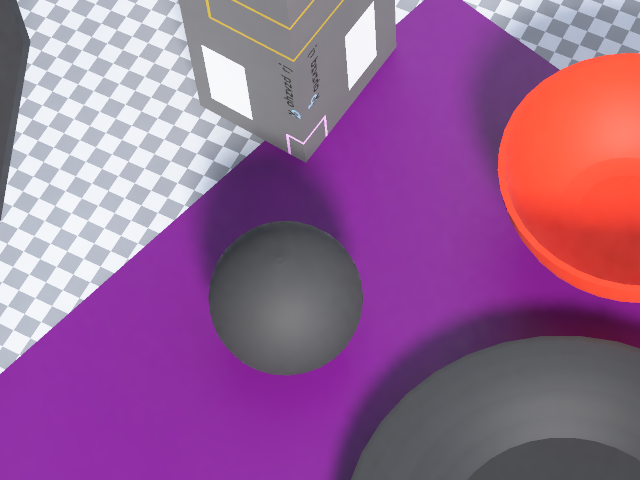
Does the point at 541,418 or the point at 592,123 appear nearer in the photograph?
the point at 541,418

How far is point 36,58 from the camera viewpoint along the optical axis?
865 mm

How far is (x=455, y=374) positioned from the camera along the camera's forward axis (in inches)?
29.30

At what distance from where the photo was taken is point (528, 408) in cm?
74.5

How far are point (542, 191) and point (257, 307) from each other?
15.6 cm

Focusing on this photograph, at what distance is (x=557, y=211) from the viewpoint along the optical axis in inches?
31.39

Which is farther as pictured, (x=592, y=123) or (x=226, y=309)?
(x=592, y=123)

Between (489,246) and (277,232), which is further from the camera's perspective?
(489,246)

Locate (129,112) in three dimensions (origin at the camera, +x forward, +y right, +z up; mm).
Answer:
(845, -93, 62)

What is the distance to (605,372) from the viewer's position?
2.443 ft

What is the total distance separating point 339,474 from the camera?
29.34 inches

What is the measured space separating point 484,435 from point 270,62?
0.615 ft

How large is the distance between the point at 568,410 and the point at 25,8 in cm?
34.6

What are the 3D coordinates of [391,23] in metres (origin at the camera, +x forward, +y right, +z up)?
(0.833, 0.034, 0.104)

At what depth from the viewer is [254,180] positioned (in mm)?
821

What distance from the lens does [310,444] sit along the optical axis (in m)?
0.753

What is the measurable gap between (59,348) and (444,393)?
0.176 metres

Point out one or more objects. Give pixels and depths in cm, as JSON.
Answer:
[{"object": "ball", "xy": [285, 298], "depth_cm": 71.8}]
